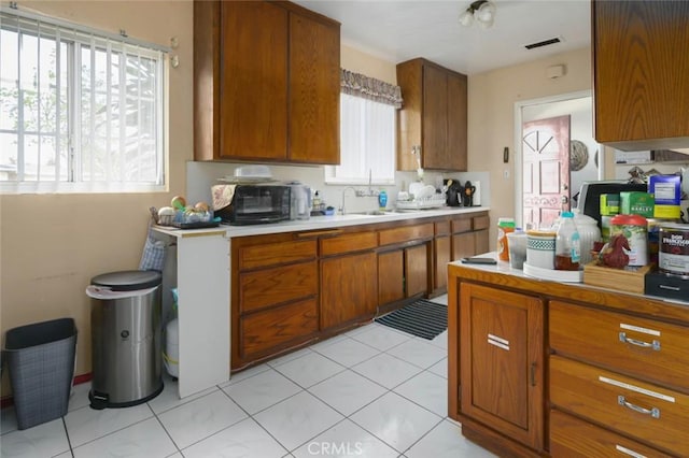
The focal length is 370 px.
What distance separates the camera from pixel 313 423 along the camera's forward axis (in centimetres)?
186

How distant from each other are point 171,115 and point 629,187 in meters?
2.63

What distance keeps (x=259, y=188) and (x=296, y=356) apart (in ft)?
3.95

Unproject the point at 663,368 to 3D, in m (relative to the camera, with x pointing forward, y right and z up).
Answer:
(1.12, 0.97, -0.42)

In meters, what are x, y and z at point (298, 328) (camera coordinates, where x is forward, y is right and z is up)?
(2.64, -0.33, -0.71)

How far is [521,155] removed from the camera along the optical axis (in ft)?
14.7

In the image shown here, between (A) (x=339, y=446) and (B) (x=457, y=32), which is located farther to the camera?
(B) (x=457, y=32)

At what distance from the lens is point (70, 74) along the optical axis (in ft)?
7.09

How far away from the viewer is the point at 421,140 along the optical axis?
13.7 feet

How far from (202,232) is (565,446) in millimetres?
1955

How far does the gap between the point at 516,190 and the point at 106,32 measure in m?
4.22

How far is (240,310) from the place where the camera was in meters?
2.33

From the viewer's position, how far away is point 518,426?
4.82ft

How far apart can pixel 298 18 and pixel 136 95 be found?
4.41 feet

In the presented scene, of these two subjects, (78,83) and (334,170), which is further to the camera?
(334,170)

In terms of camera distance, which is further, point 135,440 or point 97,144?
point 97,144

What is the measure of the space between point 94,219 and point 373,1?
8.30 feet

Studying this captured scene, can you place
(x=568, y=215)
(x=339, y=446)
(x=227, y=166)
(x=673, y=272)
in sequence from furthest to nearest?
(x=227, y=166)
(x=339, y=446)
(x=568, y=215)
(x=673, y=272)

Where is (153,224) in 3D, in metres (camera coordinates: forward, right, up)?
(2.44, -1.26, 0.03)

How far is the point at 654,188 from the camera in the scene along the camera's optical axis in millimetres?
1306

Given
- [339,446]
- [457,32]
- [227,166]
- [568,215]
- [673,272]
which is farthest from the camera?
[457,32]

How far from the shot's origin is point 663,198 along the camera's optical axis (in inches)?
49.9

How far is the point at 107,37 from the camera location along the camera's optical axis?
2.24 m
